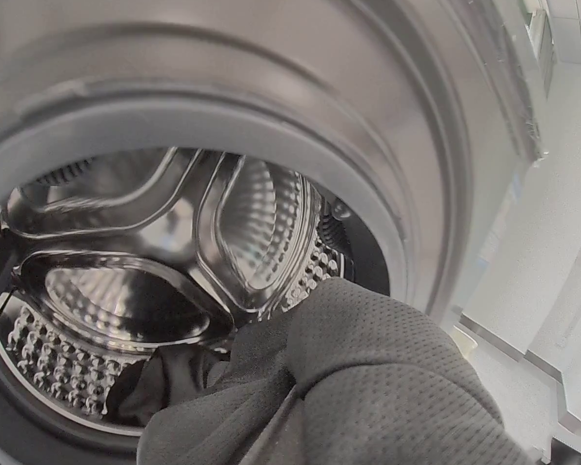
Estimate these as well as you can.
The spot at <270, 138> has a depth from the camera of 8.9cm.
The z-distance from the camera to the spot at <449, 193> is 15.9cm.
The distance from the camera to the spot at <431, 52> is 10.2cm.
The actual distance between the spot at <409, 201> and the spot at <449, 193> is close to 4.2cm.
From where the picture was taken, the spot at <488, 110> is about 13.9cm away.
